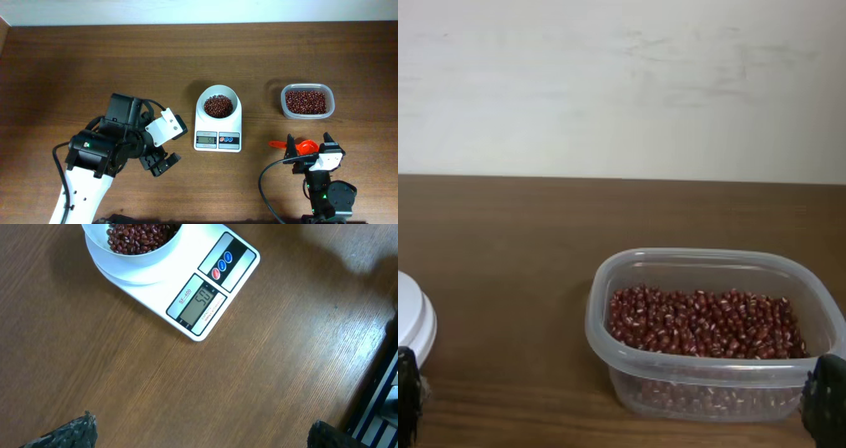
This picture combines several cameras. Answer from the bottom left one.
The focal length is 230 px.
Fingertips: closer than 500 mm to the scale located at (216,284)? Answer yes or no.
Yes
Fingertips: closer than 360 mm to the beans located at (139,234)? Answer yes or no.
Yes
